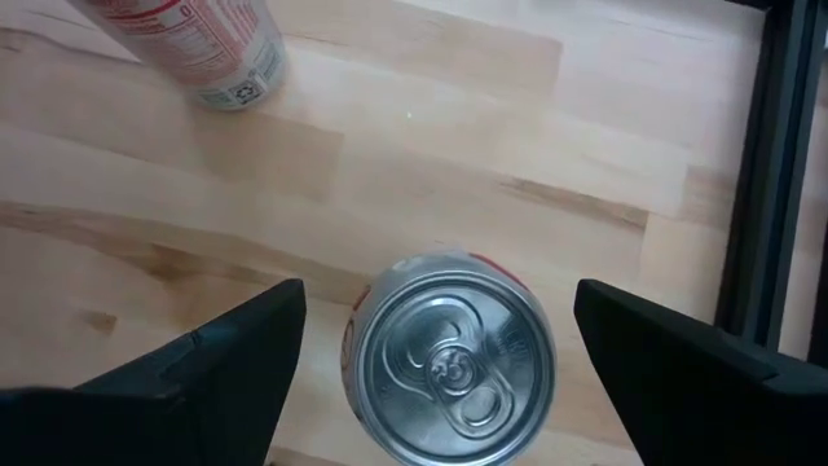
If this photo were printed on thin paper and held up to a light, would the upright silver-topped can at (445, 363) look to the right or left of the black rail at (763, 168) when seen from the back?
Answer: right
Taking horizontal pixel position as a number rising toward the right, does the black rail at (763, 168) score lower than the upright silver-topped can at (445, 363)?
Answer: no
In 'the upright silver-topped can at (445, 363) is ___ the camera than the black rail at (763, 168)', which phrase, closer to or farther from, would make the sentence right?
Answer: closer to
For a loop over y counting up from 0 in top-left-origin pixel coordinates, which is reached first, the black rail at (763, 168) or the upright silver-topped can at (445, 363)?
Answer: the black rail
